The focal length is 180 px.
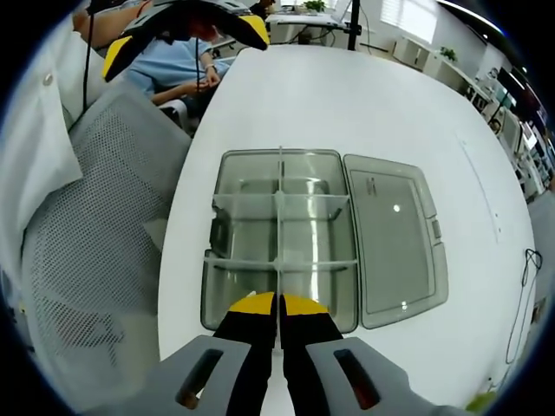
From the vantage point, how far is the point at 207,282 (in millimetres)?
124

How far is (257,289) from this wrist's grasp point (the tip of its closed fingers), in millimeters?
42

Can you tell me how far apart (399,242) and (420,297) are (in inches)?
2.42

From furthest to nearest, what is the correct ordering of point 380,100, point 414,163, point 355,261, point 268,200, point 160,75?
point 160,75
point 380,100
point 414,163
point 268,200
point 355,261

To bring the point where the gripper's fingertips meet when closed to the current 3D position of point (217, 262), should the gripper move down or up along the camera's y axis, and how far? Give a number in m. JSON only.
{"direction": "up", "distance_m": 0.023}

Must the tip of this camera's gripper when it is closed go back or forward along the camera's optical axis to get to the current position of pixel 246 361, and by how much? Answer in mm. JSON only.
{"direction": "back", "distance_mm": 79}

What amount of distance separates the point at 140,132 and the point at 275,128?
0.626 feet

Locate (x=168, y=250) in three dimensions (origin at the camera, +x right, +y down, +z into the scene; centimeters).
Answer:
(-12.4, 4.3, 17.9)

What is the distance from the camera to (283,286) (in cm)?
15.9

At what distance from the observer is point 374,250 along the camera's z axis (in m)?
0.143

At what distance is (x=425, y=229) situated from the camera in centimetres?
15.0

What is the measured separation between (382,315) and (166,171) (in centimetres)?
29.9

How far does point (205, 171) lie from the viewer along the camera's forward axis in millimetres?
220

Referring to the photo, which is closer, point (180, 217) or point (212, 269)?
point (212, 269)

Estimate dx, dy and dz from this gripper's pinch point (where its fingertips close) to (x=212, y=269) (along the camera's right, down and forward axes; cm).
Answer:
(-5.6, -1.7, 0.9)

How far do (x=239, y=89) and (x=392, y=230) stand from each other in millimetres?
359

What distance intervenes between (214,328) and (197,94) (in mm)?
846

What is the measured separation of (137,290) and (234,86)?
1.314 feet

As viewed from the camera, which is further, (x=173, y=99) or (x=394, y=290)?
(x=173, y=99)

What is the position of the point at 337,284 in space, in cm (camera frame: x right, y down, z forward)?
(5.4, 6.6, 15.2)

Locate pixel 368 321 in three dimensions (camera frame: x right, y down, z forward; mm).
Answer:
(71, 85, 113)

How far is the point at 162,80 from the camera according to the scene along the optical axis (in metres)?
0.562

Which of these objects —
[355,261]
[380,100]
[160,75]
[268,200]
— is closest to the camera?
[355,261]

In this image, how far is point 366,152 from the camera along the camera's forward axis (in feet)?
0.733

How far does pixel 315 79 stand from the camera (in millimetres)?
315

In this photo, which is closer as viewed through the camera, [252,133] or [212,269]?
[212,269]

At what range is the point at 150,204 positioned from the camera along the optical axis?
0.198 metres
